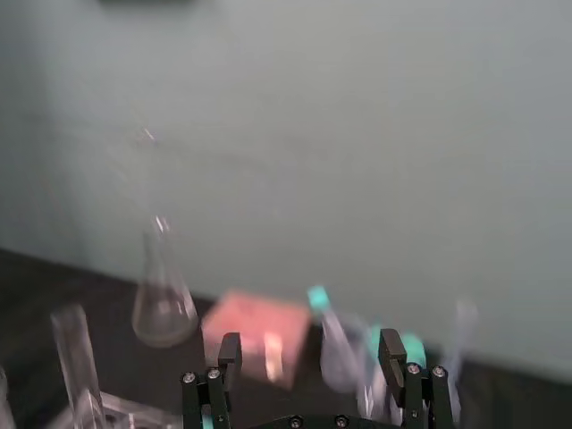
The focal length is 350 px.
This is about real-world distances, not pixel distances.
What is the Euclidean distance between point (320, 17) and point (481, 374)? 692 mm
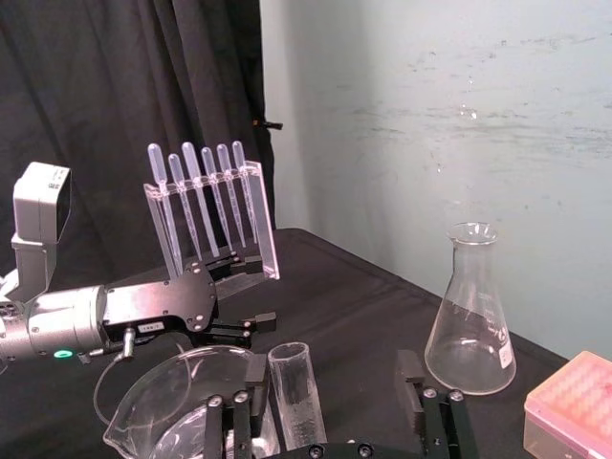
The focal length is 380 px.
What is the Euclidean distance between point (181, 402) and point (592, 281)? 632 mm
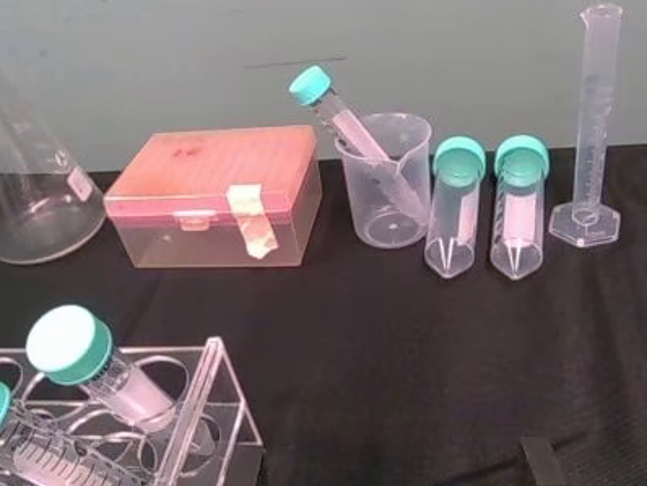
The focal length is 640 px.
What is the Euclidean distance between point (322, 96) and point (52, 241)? 214 mm
